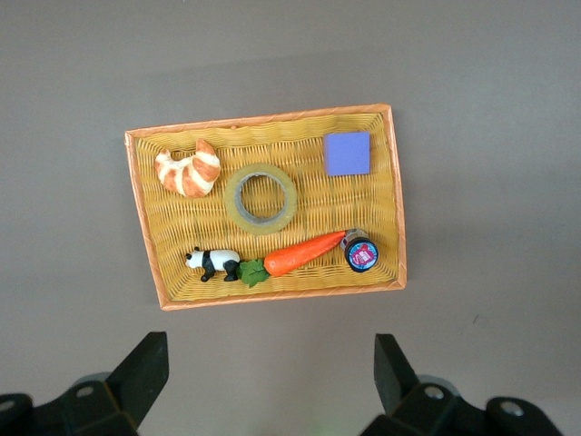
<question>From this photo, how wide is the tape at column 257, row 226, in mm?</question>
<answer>About 111mm across.</answer>
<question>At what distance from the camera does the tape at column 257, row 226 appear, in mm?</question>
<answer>The camera is 548mm from the tape at column 257, row 226.</answer>
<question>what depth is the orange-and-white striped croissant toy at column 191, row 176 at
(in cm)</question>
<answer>Somewhere near 53.4cm.</answer>
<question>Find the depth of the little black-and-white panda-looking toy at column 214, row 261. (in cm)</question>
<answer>About 57.7cm.</answer>
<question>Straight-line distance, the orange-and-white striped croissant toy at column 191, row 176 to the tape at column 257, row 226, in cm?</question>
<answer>approx 12.6cm</answer>
